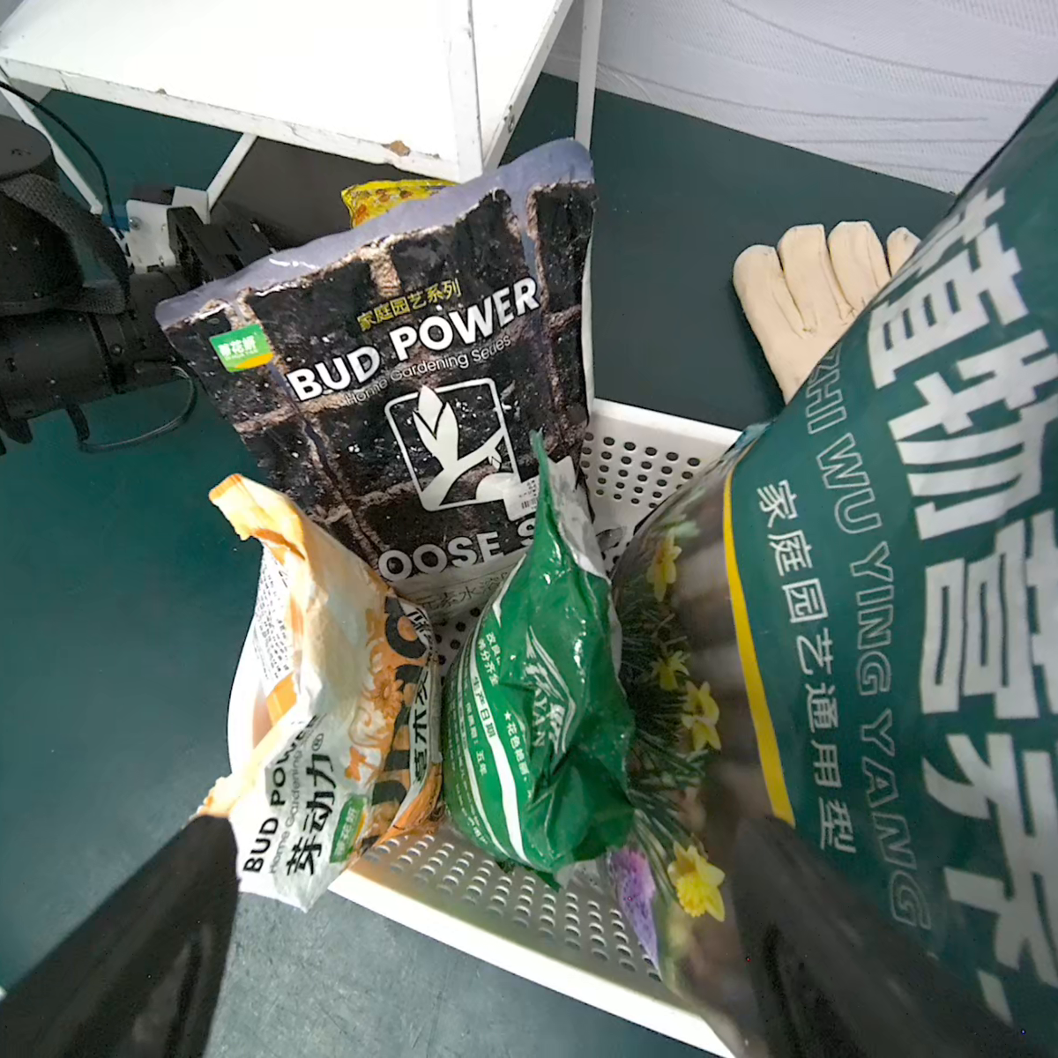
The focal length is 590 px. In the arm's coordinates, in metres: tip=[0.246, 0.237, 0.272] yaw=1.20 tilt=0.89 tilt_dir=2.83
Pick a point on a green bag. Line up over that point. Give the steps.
Green bag: pixel (534, 703)
Going straight down, the gripper lands at: (497, 828)
Error right in the picture ≈ 0.014 m
Error up in the picture ≈ 0.034 m
Picture right, in the arm's axes = (cos(yaw), sin(yaw)) = (cos(1.20), sin(1.20)) = (0.362, 0.932)
Picture up, in the arm's axes = (-sin(yaw), cos(yaw)) = (-0.932, 0.362)
Move = error right · picture right + error up · picture up = 0.014 · (0.362, 0.932) + 0.034 · (-0.932, 0.362) = (-0.027, 0.025) m
Target = tip + move = (0.246, 0.237) + (-0.027, 0.025) = (0.219, 0.262) m
Distance to move = √((-0.027)² + 0.025²) = 0.037 m
Lined up already (within 0.02 m)? 0.037 ≥ 0.02, so no
